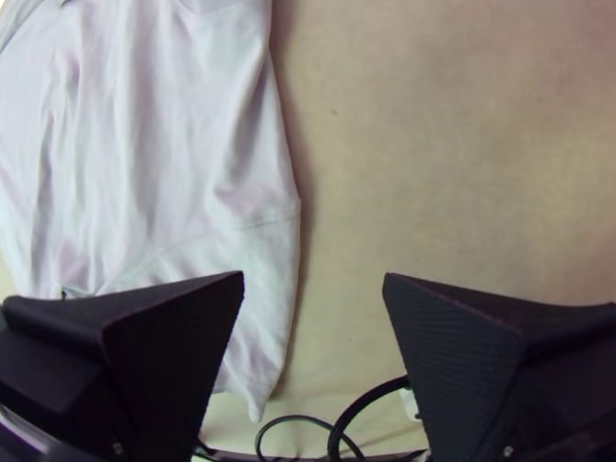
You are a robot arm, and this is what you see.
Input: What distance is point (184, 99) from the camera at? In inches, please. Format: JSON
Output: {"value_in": 7.1}
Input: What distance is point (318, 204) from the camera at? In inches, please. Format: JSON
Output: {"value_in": 7.1}
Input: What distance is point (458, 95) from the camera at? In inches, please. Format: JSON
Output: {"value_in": 5.5}
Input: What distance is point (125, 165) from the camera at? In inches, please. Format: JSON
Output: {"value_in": 8.3}
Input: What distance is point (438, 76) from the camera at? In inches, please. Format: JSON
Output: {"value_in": 5.5}
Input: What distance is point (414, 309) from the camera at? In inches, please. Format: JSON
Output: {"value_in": 3.9}
